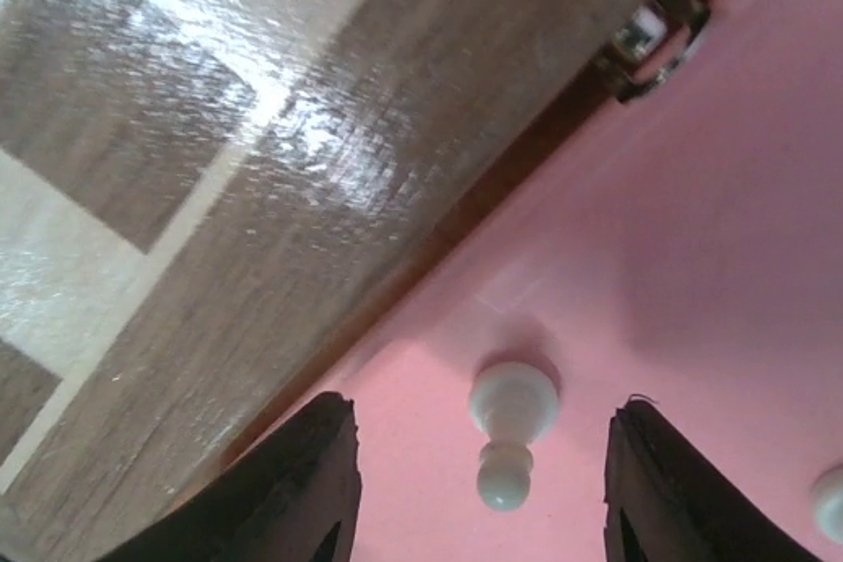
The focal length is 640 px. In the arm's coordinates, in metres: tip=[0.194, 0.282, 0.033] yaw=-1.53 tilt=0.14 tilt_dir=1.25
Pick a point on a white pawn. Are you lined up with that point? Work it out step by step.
White pawn: pixel (510, 434)
Spot straight below the gripper: (502, 362)
Offset right in the picture ≈ 0.003 m
Offset up in the picture ≈ -0.009 m
Picture right, in the arm's axes = (cos(yaw), sin(yaw)) = (cos(-1.53), sin(-1.53)) = (0.041, -0.999)
Picture up, in the arm's axes = (-sin(yaw), cos(yaw)) = (0.999, 0.041)
Move = offset right × picture right + offset up × picture up = 0.003 × (0.041, -0.999) + (-0.009) × (0.999, 0.041) = (-0.009, -0.003) m
Target = tip + move = (0.194, 0.282) + (-0.009, -0.003) = (0.185, 0.279) m
Distance to move = √((-0.009)² + (-0.003)²) = 0.009 m
Lined up (within 0.02 m)? 0.009 < 0.02, so yes
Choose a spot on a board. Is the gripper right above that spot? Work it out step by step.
Board: pixel (365, 113)
Spot straight below the gripper: (502, 362)
Offset right in the picture ≈ -0.014 m
Offset up in the picture ≈ 0.050 m
Picture right, in the arm's axes = (cos(yaw), sin(yaw)) = (cos(-1.53), sin(-1.53)) = (0.041, -0.999)
Picture up, in the arm's axes = (-sin(yaw), cos(yaw)) = (0.999, 0.041)
Move = offset right × picture right + offset up × picture up = -0.014 × (0.041, -0.999) + 0.050 × (0.999, 0.041) = (0.049, 0.016) m
Target = tip + move = (0.194, 0.282) + (0.049, 0.016) = (0.243, 0.298) m
Distance to move = √(0.049² + 0.016²) = 0.052 m
Lined up (within 0.02 m)? 0.052 ≥ 0.02, so no
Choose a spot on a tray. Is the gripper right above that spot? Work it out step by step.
Tray: pixel (808, 144)
Spot straight below the gripper: (502, 362)
Offset right in the picture ≈ 0.043 m
Offset up in the picture ≈ 0.041 m
Picture right, in the arm's axes = (cos(yaw), sin(yaw)) = (cos(-1.53), sin(-1.53)) = (0.041, -0.999)
Picture up, in the arm's axes = (-sin(yaw), cos(yaw)) = (0.999, 0.041)
Move = offset right × picture right + offset up × picture up = 0.043 × (0.041, -0.999) + 0.041 × (0.999, 0.041) = (0.043, -0.041) m
Target = tip + move = (0.194, 0.282) + (0.043, -0.041) = (0.237, 0.241) m
Distance to move = √(0.043² + (-0.041)²) = 0.059 m
Lined up (within 0.02 m)? 0.059 ≥ 0.02, so no
